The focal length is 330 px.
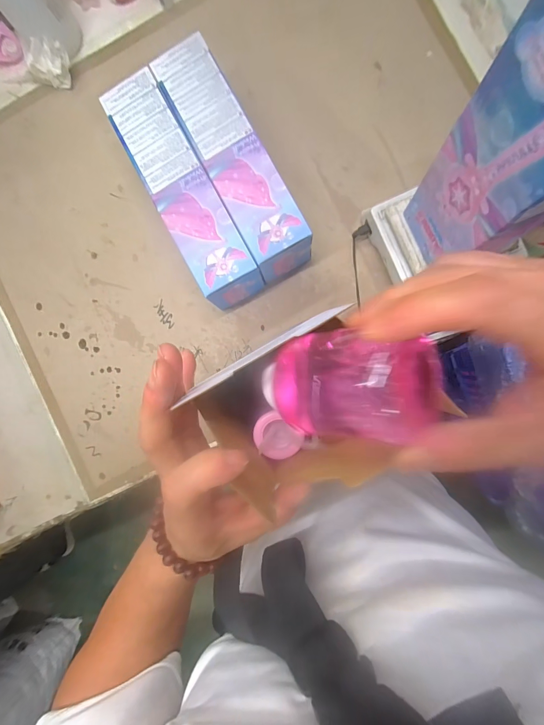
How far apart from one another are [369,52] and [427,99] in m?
0.13

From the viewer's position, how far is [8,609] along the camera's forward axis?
4.550ft

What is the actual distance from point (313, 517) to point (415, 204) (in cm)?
40.3

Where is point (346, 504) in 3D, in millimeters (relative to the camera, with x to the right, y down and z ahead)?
(68, 130, 304)

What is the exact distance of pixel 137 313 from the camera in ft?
1.94

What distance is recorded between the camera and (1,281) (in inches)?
24.48

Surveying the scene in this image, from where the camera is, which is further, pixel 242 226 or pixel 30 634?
pixel 30 634

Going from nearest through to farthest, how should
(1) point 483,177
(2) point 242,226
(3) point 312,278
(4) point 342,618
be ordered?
(4) point 342,618 < (1) point 483,177 < (2) point 242,226 < (3) point 312,278

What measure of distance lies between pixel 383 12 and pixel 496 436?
2.517ft

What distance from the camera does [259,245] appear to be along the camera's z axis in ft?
1.53

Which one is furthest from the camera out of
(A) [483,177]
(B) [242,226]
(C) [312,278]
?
(C) [312,278]

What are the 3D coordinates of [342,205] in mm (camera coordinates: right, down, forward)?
(118, -265, 564)

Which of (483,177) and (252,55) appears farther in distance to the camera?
(252,55)

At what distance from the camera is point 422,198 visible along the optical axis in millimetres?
420

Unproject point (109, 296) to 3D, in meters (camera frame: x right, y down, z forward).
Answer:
(-0.291, -0.119, 0.595)

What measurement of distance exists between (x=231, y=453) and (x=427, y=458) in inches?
3.46

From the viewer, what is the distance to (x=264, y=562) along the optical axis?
0.25m

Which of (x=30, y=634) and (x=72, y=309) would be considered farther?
(x=30, y=634)

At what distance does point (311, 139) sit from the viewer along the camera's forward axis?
0.58m

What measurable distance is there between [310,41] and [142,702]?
87.1cm

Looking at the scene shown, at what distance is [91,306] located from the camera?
0.60 meters

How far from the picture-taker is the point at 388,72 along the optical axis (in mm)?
569

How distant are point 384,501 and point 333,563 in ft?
0.23
